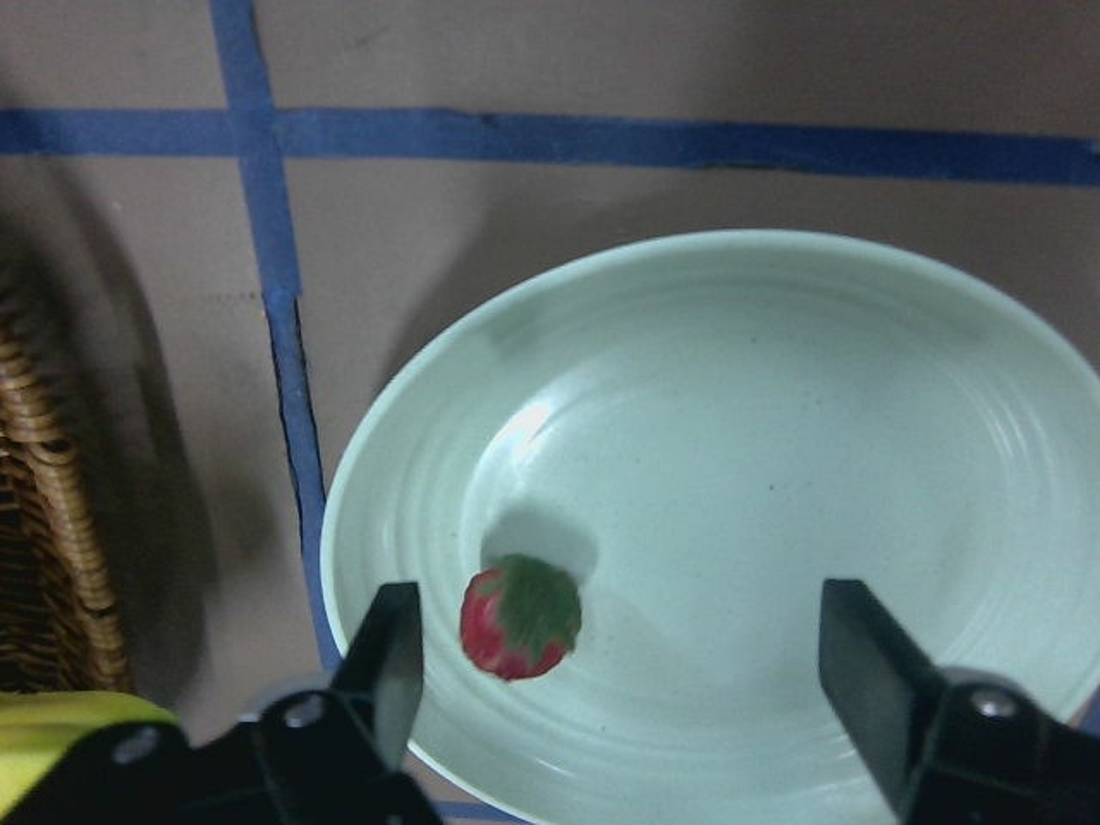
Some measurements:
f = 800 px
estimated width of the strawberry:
3.3 centimetres
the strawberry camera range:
20.9 centimetres
